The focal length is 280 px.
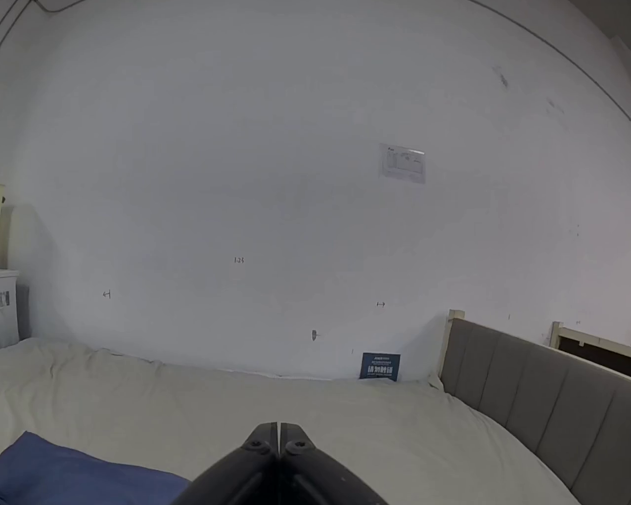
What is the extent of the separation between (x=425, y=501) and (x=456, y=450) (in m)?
0.23

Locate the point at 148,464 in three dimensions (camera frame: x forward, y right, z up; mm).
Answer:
(386, -339, -421)

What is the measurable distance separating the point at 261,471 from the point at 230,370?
3.805 feet

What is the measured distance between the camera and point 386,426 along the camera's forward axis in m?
0.69

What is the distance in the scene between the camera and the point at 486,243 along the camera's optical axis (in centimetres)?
124.4

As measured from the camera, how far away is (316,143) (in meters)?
1.19

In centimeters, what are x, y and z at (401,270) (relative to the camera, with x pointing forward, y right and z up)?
(118.8, 37.2, -7.1)

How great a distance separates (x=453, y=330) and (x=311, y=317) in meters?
0.61

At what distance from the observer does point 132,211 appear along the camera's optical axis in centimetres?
109.5

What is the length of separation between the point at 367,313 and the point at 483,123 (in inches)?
47.86

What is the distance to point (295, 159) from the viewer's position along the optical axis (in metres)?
1.18

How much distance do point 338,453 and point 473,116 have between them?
1.64m

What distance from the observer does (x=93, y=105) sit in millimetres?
1105

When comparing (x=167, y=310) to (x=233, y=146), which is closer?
(x=167, y=310)

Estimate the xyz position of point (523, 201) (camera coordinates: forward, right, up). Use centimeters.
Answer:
(128.8, 114.8, 33.1)

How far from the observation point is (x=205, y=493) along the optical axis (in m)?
0.05

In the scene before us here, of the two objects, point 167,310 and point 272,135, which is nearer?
point 167,310

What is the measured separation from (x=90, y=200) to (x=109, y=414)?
1060 millimetres

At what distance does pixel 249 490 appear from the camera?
0.181 ft

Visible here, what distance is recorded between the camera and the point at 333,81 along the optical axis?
4.011ft
